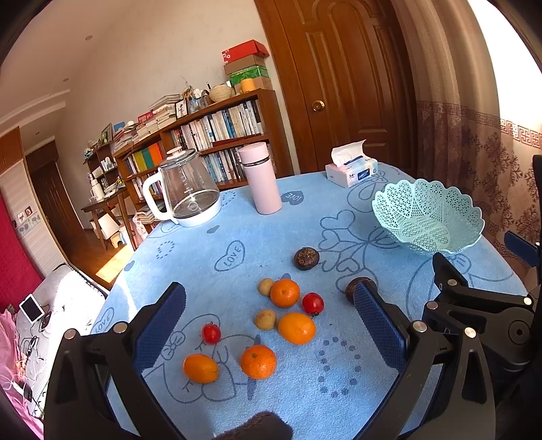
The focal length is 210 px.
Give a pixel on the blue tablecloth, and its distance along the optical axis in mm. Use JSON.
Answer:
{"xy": [210, 250], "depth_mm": 419}

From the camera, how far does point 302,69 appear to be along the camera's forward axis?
0.99 m

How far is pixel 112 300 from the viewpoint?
1.083 feet

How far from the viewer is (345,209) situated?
1.402 feet

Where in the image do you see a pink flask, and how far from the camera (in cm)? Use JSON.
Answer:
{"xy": [261, 182], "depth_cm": 46.0}

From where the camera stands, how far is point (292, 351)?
8.29 inches

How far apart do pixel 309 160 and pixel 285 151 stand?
6.82 inches

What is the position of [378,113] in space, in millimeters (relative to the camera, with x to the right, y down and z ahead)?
(650, -648, 990)

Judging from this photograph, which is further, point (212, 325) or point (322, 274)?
point (322, 274)

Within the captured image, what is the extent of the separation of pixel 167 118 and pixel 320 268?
1.42 m

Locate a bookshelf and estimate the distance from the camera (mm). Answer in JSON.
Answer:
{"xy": [203, 135], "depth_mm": 1268}

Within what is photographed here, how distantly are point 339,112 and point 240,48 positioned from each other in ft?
2.33

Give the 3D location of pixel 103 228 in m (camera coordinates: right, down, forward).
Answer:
(-2.432, 0.077, 2.343)

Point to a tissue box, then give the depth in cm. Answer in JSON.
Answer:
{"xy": [352, 169], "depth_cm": 49.4}

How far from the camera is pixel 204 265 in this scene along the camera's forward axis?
0.38 meters

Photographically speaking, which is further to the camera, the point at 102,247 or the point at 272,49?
the point at 102,247

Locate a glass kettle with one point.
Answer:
(186, 189)

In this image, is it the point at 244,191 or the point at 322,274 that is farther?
the point at 244,191

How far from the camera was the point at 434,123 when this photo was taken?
2.103ft

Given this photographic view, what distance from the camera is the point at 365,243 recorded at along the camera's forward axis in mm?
328

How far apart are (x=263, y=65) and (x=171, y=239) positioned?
1.14 metres

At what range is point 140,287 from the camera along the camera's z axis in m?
0.36
